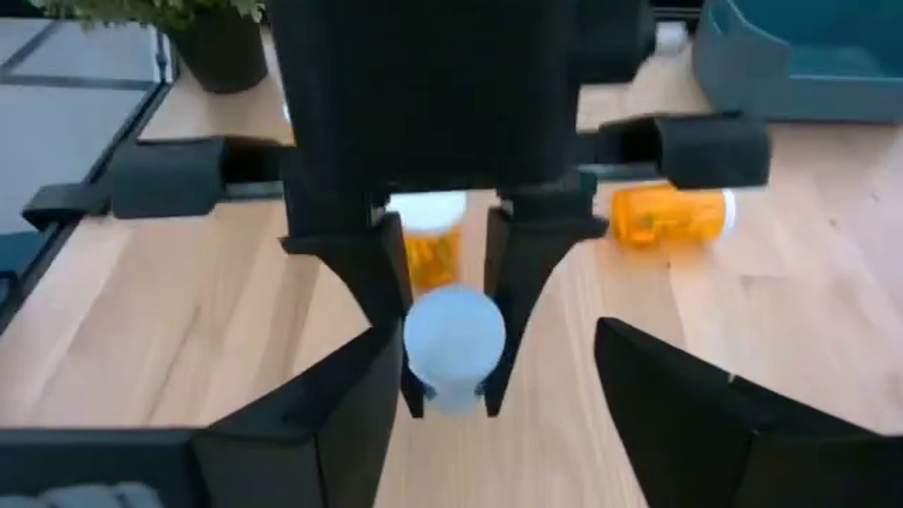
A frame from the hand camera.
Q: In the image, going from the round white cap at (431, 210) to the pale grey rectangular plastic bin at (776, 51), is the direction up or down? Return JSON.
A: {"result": "up"}
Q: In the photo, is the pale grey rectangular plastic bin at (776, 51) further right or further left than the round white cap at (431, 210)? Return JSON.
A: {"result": "right"}
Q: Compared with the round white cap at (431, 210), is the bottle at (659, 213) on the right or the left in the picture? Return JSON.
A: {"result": "right"}
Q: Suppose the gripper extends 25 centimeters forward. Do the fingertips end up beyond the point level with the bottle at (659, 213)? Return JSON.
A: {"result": true}
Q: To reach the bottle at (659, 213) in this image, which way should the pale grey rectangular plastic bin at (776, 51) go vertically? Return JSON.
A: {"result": "down"}
